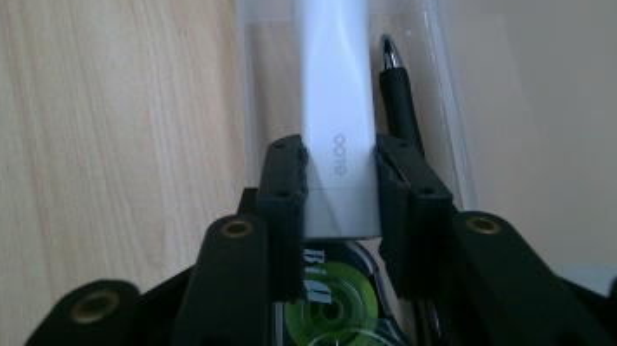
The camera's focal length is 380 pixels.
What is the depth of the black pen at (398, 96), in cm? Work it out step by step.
True size ≈ 1.0 cm
Edge pixels: (383, 100), (410, 94)
Apparent size = sqrt((410 - 383)^2 + (100 - 94)^2) = 28 px
Depth = focal length * true size / apparent size = 380 * 1.0 / 28 = 13.6 cm
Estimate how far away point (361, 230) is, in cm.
9.1
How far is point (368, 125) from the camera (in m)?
0.100
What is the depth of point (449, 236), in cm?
7.1
